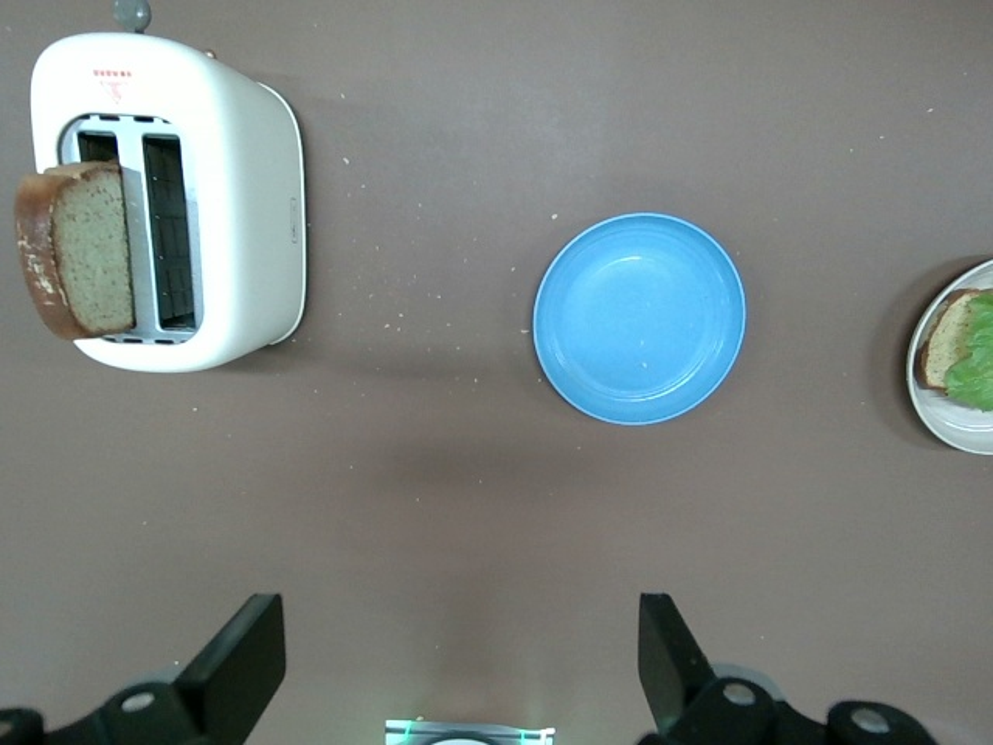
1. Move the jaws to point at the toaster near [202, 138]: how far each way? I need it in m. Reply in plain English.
Shift it 0.186 meters left and 0.199 meters up.
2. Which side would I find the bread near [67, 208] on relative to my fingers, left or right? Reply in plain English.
Left, judging by the image.
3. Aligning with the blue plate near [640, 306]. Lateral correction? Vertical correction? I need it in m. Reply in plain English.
You'd go 0.140 meters right and 0.095 meters up.
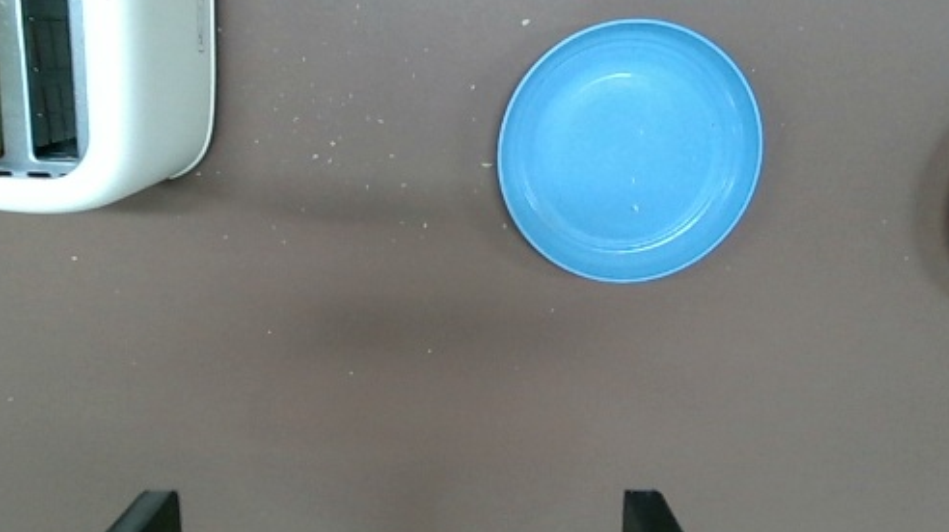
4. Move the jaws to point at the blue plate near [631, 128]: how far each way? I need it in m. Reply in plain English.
Shift it 0.146 meters right and 0.099 meters up.
